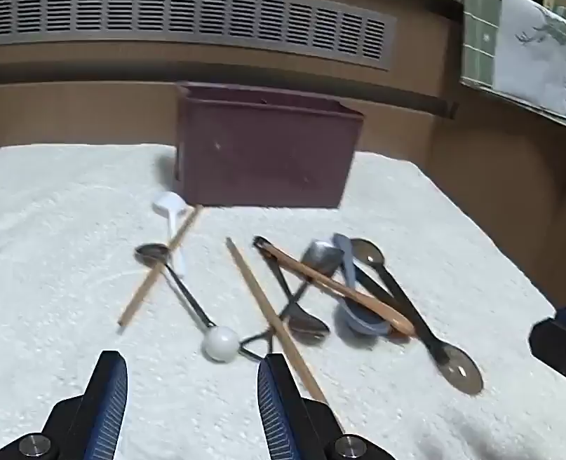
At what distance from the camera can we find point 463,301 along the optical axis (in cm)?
37.1

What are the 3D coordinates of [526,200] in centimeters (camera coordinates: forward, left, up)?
(81.9, -52.7, 6.7)

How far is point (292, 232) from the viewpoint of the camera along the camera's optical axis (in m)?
0.415

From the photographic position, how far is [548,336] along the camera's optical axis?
168 mm

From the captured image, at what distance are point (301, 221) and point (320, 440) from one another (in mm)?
357

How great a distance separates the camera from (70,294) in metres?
0.275

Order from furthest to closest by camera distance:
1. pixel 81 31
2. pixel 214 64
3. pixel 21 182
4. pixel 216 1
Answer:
1. pixel 214 64
2. pixel 216 1
3. pixel 81 31
4. pixel 21 182

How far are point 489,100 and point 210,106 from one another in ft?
1.769

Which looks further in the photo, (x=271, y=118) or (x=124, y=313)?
(x=271, y=118)

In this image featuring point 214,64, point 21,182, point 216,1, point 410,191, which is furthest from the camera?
point 410,191

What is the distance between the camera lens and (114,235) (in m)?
0.350

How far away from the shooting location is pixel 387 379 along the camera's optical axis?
0.272 meters

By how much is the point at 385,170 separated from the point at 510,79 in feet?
0.956

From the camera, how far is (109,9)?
1.441ft

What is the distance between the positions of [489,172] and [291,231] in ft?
1.711

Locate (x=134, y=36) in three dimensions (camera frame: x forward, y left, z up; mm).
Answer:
(466, 170, 239)

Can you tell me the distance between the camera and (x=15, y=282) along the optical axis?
0.269m

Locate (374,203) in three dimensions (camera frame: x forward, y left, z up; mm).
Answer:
(513, -111, 33)

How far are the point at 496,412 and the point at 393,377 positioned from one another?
86mm

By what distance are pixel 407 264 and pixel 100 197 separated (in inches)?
12.11

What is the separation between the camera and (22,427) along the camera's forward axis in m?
0.178

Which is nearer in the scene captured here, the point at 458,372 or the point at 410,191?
the point at 458,372

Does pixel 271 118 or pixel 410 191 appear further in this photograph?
pixel 410 191
